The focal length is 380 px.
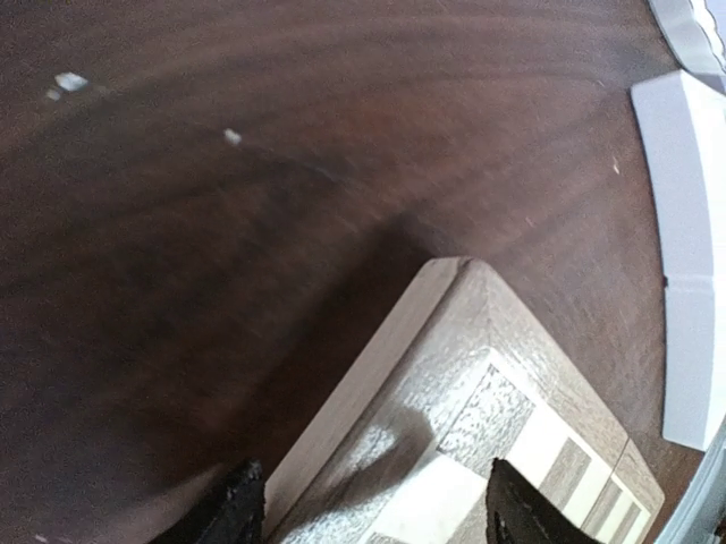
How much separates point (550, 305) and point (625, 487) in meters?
0.119

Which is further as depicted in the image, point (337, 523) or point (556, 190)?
point (556, 190)

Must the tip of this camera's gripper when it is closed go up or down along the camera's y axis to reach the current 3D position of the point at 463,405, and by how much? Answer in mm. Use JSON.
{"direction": "up", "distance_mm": 17}

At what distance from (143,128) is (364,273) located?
0.260 feet

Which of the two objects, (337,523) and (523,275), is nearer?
(337,523)

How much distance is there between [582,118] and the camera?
0.169 m

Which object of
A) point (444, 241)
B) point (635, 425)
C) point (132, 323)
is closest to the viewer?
point (132, 323)

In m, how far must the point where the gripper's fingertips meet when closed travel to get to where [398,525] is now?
0.021

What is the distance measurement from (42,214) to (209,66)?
6.4 centimetres

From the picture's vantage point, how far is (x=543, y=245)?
0.155 meters

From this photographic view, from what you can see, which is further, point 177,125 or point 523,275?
point 523,275

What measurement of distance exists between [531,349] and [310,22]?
0.131 meters

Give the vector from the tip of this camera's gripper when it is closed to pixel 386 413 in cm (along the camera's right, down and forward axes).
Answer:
(0.2, -1.9, 0.2)

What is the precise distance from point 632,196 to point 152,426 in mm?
262

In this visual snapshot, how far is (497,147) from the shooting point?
0.141 meters

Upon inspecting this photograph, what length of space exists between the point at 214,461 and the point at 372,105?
4.82 inches

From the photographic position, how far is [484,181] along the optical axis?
0.453 feet

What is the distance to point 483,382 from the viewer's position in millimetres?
109

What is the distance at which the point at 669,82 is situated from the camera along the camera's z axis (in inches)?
6.65

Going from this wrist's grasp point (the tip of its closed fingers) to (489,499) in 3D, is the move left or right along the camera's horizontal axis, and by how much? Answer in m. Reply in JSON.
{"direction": "right", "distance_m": 0.031}

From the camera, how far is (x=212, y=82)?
9.4 centimetres

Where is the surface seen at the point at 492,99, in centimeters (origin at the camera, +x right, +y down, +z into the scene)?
(4.9, -7.6, 14.0)

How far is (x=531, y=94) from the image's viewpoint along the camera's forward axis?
0.494ft

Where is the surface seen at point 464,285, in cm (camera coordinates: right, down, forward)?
(2.6, 0.1, 10.5)

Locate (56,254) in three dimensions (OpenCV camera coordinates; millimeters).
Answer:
(-85, -8, 78)

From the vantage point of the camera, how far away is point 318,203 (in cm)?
11.0

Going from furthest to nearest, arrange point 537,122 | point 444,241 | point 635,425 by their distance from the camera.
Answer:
1. point 635,425
2. point 537,122
3. point 444,241
